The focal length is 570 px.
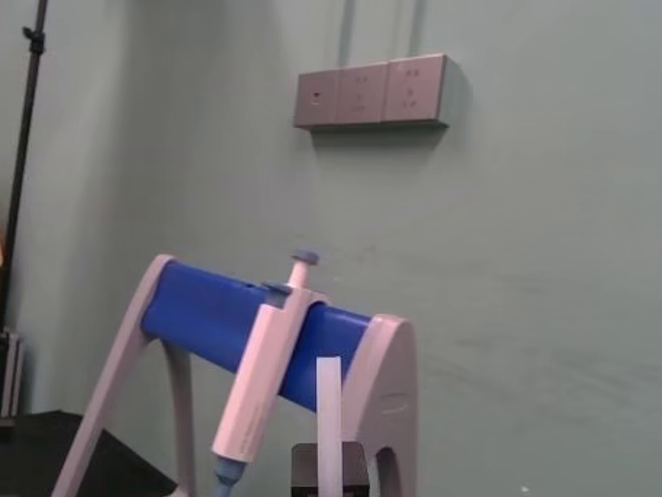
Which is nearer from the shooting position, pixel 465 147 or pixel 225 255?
pixel 465 147

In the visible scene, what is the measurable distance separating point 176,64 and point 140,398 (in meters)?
0.726

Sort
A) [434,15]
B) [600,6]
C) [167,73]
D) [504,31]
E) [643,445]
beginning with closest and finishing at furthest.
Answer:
[643,445] → [600,6] → [504,31] → [434,15] → [167,73]

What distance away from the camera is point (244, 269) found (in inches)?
40.20

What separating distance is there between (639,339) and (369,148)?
0.439 metres

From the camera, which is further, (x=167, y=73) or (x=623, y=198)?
(x=167, y=73)

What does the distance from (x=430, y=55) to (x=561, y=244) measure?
299mm

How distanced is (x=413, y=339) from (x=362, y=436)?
68 millimetres

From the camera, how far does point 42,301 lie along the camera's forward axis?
1.555 m

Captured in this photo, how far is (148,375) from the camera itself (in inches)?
46.78

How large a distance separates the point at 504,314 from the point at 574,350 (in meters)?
0.089

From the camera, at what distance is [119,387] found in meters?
0.520

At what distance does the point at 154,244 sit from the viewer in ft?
3.978

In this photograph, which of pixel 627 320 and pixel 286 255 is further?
pixel 286 255

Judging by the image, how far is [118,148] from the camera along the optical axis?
134.9 centimetres

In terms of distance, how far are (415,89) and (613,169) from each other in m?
0.268

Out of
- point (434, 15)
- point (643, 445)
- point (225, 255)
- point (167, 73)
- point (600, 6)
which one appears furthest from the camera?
point (167, 73)

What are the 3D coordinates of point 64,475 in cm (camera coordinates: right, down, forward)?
(-24.4, 20.9, 50.5)

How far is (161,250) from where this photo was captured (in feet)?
3.918

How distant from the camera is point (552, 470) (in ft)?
2.167

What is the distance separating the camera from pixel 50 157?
1601 mm

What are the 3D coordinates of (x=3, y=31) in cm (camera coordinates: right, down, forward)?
(-116.6, -77.4, 195.4)

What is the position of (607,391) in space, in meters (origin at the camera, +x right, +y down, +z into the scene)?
(0.297, 0.155, 0.632)
